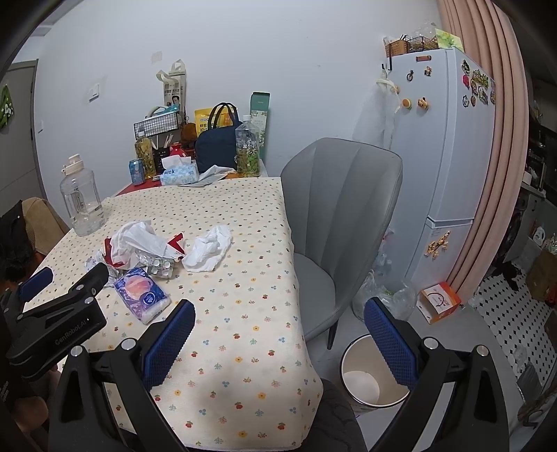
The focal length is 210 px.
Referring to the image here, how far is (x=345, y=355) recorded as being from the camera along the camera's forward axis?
50.7 centimetres

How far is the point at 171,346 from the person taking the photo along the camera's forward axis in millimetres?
78

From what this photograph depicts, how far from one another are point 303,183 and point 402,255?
0.744 metres

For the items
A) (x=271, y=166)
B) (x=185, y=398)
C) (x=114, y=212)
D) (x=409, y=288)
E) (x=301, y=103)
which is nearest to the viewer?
(x=185, y=398)

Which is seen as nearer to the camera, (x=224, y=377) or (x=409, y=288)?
(x=224, y=377)

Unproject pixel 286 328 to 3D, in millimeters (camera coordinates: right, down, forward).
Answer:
(10, 110, 245)

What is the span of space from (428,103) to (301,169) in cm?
72.3

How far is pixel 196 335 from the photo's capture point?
0.753 ft

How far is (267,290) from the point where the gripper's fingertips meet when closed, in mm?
174

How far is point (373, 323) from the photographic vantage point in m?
0.097

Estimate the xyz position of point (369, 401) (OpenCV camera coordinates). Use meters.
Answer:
(0.321, 0.574, 0.534)

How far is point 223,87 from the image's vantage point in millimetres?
886

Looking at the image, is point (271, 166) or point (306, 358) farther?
point (271, 166)

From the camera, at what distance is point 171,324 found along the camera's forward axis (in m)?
0.082

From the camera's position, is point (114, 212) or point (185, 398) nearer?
point (185, 398)

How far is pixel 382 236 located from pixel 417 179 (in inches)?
25.30

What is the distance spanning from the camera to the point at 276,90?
93.0 cm

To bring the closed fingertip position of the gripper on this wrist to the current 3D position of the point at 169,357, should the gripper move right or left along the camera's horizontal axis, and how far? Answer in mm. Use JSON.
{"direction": "left", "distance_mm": 49}

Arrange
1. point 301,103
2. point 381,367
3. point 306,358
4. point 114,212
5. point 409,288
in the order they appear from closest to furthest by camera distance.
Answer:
point 306,358 < point 114,212 < point 381,367 < point 409,288 < point 301,103

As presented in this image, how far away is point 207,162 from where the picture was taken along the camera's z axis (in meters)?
0.776

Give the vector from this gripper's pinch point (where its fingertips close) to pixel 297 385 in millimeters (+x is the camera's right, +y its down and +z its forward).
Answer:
(19, 117, 54)

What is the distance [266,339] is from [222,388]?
0.079m

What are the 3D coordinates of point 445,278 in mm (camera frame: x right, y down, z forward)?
(1121, 269, 1094)

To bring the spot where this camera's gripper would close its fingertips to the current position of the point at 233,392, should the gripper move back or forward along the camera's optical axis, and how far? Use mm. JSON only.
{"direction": "forward", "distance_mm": 44}

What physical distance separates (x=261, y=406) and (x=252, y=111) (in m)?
1.113

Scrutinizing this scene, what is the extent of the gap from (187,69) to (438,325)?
2.039 metres

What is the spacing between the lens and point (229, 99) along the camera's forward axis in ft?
3.046
